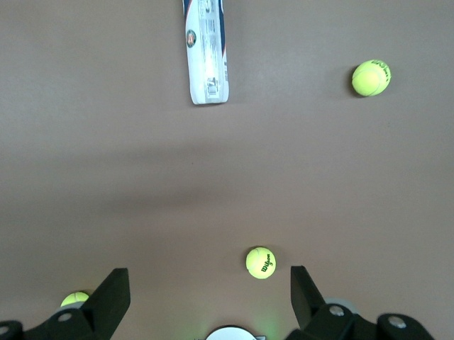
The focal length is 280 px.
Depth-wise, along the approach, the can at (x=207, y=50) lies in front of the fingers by 35.0 centimetres.
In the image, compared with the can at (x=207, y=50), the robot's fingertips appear lower.
